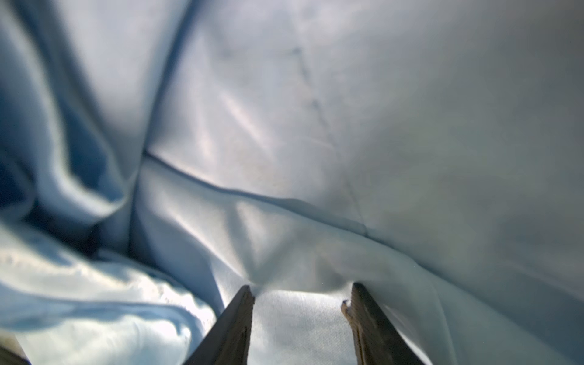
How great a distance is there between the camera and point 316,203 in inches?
3.38

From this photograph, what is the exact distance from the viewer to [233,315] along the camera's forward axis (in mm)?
77

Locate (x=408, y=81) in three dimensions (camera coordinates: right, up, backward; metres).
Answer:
(0.033, 0.028, -0.063)

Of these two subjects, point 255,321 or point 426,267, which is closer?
point 426,267

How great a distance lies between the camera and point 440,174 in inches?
2.75

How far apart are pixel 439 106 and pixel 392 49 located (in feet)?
0.07

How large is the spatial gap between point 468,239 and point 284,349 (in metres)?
0.10

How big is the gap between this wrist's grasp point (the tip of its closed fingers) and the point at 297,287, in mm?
5

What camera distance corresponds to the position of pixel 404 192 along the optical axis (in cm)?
7.5

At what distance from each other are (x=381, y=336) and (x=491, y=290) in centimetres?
5.2

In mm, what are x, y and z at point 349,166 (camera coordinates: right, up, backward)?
(19, 5, -76)

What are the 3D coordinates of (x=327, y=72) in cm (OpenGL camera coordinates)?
(0.9, 3.2, -6.6)

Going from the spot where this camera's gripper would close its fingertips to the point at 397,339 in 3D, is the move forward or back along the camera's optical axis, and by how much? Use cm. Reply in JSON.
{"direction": "back", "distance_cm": 3.5}

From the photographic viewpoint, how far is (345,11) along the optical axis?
0.06 meters

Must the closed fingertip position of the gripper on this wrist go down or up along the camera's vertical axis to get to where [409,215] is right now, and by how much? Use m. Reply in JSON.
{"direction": "up", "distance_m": 0.038}

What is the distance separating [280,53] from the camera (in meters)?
0.07

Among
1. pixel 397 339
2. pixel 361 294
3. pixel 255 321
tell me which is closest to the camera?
pixel 397 339

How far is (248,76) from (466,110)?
70mm

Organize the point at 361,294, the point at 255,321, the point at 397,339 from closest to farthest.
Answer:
the point at 397,339 → the point at 361,294 → the point at 255,321

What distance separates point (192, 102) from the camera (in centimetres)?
7.5

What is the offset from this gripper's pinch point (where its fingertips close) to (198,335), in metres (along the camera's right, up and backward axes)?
(-0.057, -0.033, -0.023)

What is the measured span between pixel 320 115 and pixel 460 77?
0.04 m

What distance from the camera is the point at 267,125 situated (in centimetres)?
7.5

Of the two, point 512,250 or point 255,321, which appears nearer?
point 512,250

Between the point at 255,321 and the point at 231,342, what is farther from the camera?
the point at 255,321

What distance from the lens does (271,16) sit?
63mm

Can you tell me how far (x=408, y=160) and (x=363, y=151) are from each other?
0.049 ft
